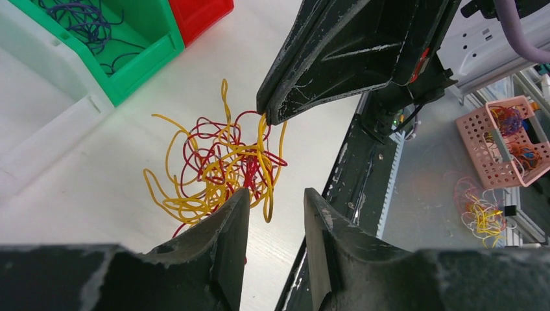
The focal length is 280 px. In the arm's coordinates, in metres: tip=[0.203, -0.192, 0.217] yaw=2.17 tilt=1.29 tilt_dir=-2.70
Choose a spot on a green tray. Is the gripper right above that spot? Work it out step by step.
Green tray: at (148, 29)
Spot straight below the gripper: (191, 230)
Gap right in the image ≈ -0.083 m
Gap up in the image ≈ 0.236 m
Image right, in the arm's axes = (cos(yaw), sin(yaw)) = (cos(2.17), sin(2.17)) = (-0.564, 0.826)
Image up, in the arm's axes = (-sin(yaw), cos(yaw)) = (-0.826, -0.564)
Move = gap right × image right + gap up × image up = -0.083 × (-0.564, 0.826) + 0.236 × (-0.826, -0.564) = (-0.148, -0.202) m
Goal = tip + move = (0.203, -0.192) + (-0.148, -0.202) = (0.055, -0.394) m
Distance to move = √((-0.148)² + (-0.202)²) = 0.250 m
Lined up (within 0.02 m)? 0.250 ≥ 0.02, so no
